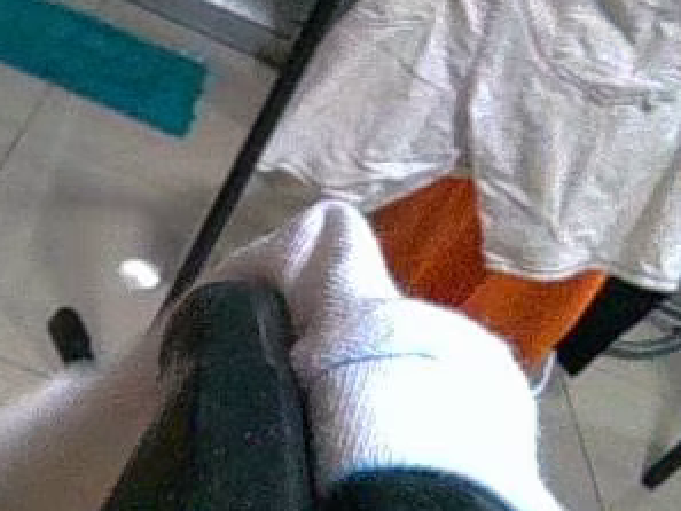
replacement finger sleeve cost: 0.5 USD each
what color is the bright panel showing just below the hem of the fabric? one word orange
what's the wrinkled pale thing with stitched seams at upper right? a pale fabric garment
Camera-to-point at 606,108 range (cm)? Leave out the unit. 107.2
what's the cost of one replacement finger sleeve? 0.5 USD
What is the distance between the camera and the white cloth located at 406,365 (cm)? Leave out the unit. 7.6
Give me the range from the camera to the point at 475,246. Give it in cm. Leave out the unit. 127.8
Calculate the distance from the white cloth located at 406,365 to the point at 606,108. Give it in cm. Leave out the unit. 104.9
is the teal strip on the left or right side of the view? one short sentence It's on the left side.
